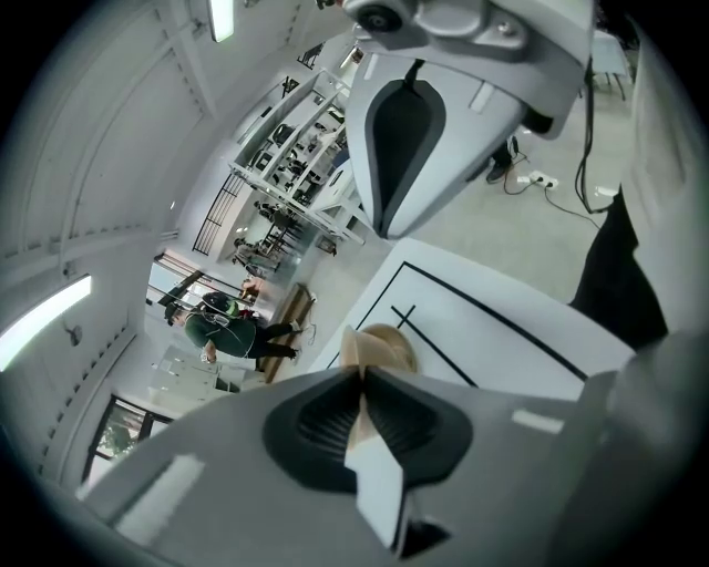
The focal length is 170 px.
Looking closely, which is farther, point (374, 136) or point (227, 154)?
point (227, 154)

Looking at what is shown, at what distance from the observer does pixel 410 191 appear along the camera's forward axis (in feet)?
0.263

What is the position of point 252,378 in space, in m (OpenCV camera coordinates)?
(-1.854, 1.671, 2.373)

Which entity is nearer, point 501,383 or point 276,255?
point 501,383

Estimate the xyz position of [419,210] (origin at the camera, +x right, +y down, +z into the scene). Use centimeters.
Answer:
(3.3, -3.9, 8.5)

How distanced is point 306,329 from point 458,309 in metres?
2.414

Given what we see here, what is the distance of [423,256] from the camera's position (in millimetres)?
286

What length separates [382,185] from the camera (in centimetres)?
9.8

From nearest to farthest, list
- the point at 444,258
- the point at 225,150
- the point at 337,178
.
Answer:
the point at 444,258 < the point at 337,178 < the point at 225,150

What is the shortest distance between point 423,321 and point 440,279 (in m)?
0.070

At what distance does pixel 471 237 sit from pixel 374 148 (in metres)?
1.393

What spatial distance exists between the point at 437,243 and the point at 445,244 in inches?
3.46

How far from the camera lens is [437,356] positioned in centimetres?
20.0

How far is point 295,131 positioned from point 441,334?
251.0 centimetres

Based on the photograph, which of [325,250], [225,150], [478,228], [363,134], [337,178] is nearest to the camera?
[363,134]

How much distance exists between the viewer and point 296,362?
2175 millimetres

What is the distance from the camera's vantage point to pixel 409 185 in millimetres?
79

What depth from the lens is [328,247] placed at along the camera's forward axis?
104.58 inches

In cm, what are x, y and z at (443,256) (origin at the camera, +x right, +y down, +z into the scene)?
(13.8, -4.2, 25.4)

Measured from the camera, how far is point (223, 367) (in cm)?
213.8

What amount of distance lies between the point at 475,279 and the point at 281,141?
9.088 feet

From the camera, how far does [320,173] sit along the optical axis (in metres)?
2.854

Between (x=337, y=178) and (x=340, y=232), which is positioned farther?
(x=340, y=232)
